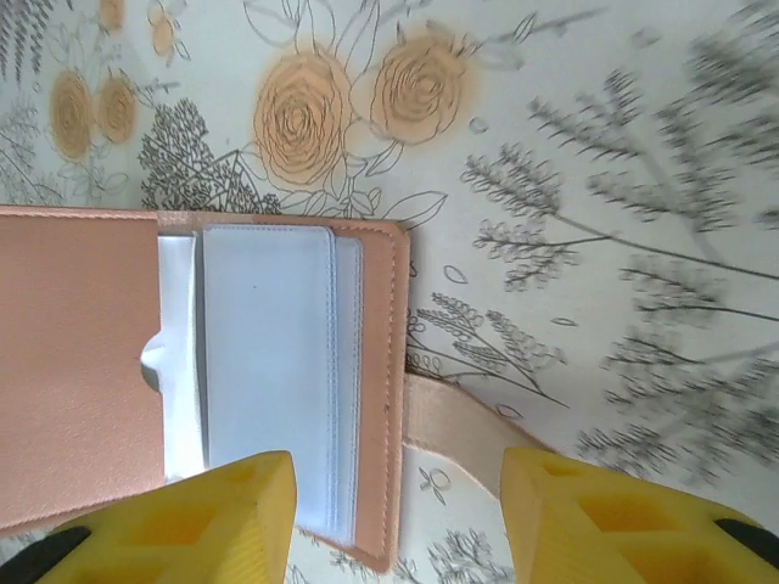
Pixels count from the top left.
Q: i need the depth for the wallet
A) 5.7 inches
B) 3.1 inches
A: A
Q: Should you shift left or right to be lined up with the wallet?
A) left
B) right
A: A
